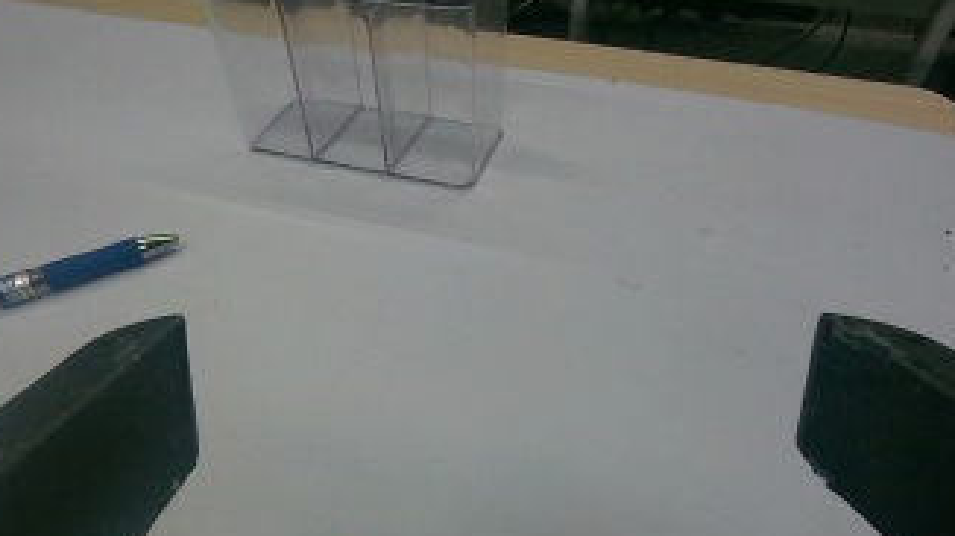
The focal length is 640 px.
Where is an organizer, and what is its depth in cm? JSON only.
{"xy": [355, 27], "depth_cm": 25.8}
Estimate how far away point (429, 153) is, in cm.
29.7
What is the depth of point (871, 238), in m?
0.27
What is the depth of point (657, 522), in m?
0.19
